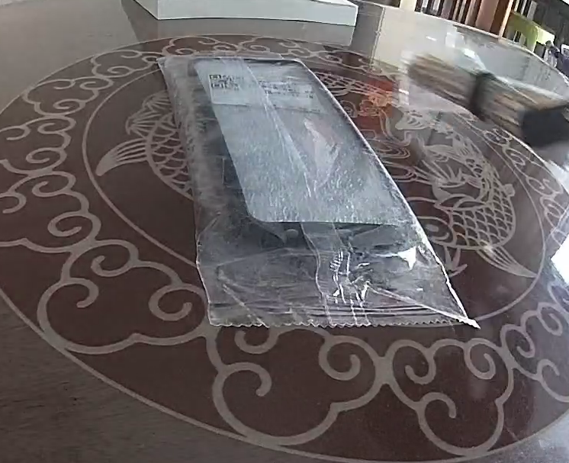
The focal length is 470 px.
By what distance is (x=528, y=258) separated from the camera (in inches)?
8.60

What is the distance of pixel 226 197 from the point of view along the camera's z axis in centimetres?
18.5

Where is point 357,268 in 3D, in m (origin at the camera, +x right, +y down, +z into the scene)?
(0.027, 0.012, 0.173)

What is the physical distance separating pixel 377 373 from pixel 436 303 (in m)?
0.046

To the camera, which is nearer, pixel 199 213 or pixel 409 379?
pixel 409 379

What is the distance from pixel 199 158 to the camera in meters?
0.203

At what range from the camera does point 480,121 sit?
1.113 feet

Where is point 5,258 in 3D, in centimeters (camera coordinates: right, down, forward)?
(-9.6, 0.6, 14.4)

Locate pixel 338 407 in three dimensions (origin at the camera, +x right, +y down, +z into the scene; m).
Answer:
(0.017, 0.050, 0.131)

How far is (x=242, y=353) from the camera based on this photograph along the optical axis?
5.39 inches

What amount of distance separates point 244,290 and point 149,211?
52mm

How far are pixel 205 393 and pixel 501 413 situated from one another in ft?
0.341

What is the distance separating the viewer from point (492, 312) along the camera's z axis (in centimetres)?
18.1

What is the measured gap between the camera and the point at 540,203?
0.269 metres

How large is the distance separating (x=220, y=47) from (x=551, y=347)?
0.283 m

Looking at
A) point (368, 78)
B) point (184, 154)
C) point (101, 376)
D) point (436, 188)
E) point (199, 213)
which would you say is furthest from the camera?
point (368, 78)

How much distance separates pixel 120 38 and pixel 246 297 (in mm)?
263

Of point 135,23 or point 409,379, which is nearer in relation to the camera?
point 409,379

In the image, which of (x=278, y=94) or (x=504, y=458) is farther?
(x=278, y=94)

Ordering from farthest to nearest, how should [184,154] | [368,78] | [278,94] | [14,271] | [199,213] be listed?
[368,78], [278,94], [184,154], [199,213], [14,271]

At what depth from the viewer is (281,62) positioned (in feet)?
1.006

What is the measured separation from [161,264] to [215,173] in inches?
2.17

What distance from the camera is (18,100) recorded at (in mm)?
232
